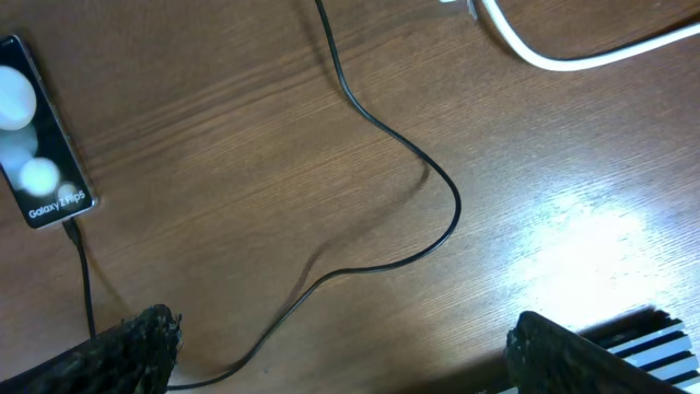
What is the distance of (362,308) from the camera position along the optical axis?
13.16 inches

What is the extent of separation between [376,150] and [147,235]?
0.757 feet

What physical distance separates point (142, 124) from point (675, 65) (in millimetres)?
466

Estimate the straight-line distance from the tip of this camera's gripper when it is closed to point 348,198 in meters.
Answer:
0.230

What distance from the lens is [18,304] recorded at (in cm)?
34.9

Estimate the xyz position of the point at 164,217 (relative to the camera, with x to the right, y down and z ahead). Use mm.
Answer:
(-171, 20, 332)

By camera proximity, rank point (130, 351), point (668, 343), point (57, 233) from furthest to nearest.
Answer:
1. point (57, 233)
2. point (668, 343)
3. point (130, 351)

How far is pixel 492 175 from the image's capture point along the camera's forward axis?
0.314 m

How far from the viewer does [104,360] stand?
0.068 meters

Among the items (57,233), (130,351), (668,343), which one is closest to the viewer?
(130,351)

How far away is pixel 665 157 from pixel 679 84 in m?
0.061

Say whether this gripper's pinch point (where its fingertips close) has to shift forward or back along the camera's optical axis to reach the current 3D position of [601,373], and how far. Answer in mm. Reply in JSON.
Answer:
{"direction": "back", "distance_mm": 31}

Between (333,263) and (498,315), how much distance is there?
162 millimetres

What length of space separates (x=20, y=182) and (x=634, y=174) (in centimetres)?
55.9

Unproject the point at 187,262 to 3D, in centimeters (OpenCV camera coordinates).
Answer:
(-15.1, 6.2, 33.6)

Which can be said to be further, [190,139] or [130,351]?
[190,139]

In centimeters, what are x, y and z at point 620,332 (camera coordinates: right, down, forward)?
(25.5, 12.6, 32.7)

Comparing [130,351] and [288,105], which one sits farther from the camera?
[288,105]

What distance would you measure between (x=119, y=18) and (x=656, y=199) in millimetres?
503

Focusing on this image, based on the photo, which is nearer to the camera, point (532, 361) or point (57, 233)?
point (532, 361)

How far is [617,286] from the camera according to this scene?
0.322m

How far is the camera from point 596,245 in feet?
1.043

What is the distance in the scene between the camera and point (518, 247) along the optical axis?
32.1cm

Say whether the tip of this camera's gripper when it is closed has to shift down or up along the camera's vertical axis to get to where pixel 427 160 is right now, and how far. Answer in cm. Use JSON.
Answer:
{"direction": "up", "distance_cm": 6.6}

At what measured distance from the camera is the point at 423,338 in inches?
13.21

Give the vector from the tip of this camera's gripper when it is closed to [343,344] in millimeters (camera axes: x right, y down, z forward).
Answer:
(-2, 107, 244)

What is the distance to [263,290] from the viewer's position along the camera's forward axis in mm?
336
